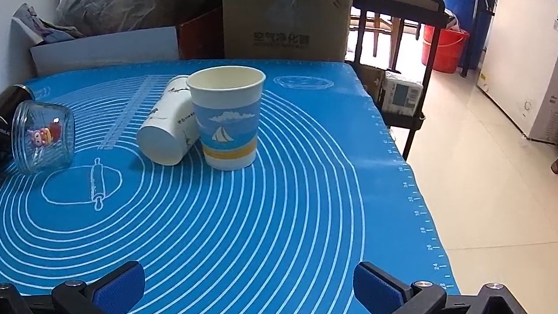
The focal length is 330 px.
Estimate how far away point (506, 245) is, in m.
0.825
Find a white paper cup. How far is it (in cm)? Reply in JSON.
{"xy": [224, 93], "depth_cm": 26.4}
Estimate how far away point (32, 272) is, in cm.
22.1
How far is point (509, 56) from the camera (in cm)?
139.2
